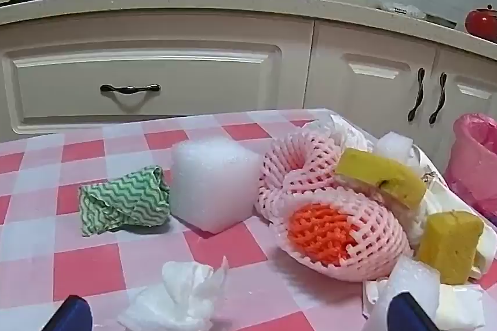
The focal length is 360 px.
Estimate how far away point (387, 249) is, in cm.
23.3
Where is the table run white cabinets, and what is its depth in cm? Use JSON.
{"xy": [149, 84], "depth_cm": 69.9}
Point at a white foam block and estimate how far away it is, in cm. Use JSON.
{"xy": [214, 183], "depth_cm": 27.8}
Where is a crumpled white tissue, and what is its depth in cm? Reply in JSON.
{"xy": [178, 310], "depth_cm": 19.7}
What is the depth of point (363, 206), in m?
0.229
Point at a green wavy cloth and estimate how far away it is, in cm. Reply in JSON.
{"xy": [121, 201], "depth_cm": 28.9}
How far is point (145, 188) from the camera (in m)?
0.284
